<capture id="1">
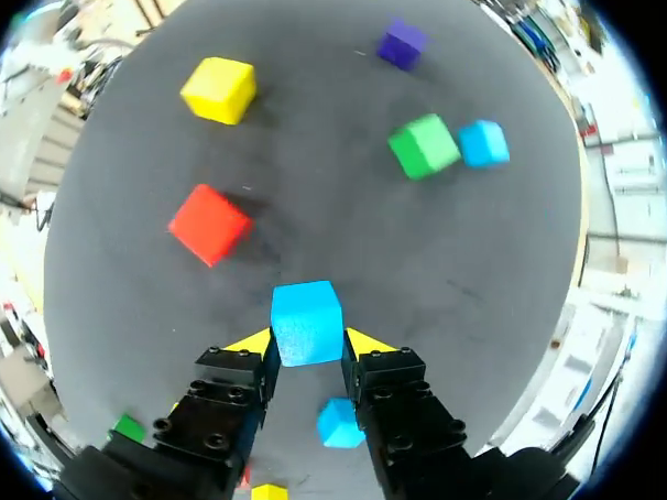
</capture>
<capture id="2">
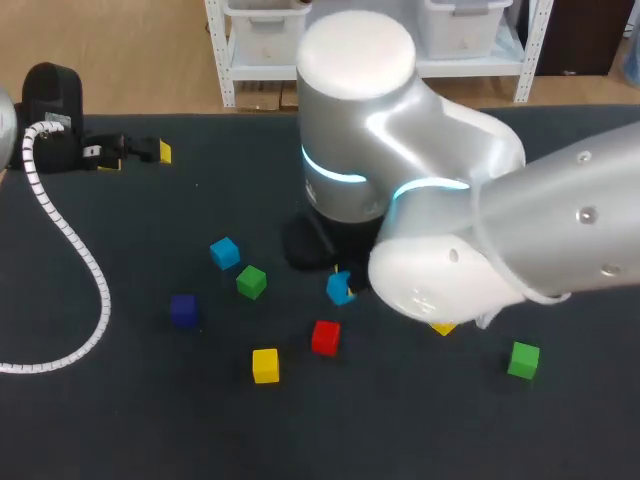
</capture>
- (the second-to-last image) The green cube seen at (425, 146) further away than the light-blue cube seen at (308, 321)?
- yes
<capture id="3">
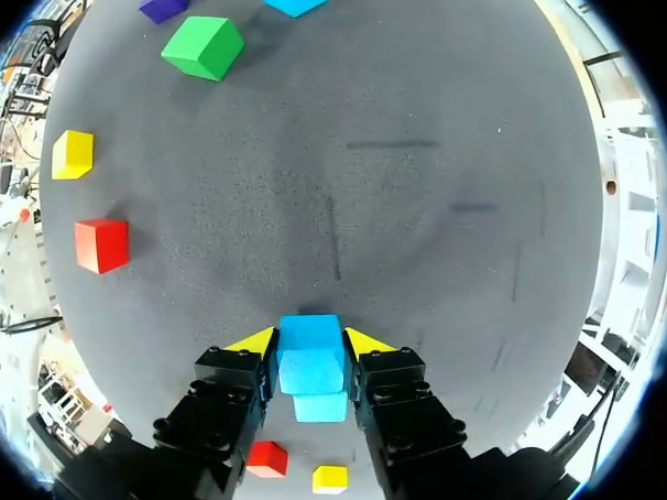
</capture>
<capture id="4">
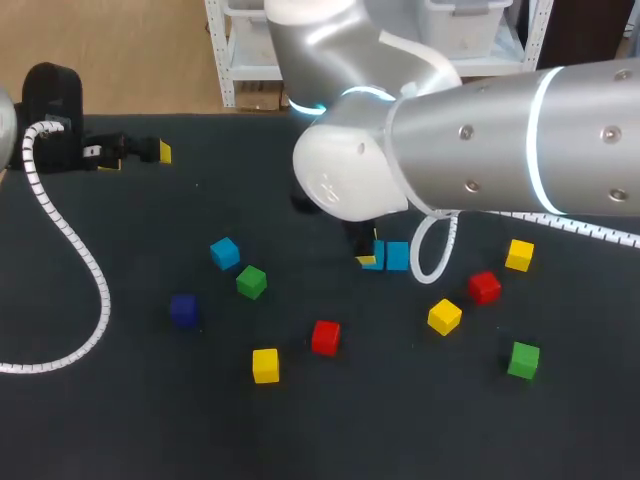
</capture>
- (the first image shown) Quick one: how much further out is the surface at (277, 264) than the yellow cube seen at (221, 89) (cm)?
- 4.5 centimetres
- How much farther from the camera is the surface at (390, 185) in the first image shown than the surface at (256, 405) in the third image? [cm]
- 8.2 centimetres
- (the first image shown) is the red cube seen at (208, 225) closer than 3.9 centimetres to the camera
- no
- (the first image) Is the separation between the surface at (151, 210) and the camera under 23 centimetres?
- yes
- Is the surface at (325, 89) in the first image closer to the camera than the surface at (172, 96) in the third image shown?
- no
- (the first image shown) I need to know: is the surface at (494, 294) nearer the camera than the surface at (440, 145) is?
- no
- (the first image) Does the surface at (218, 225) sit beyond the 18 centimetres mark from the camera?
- no
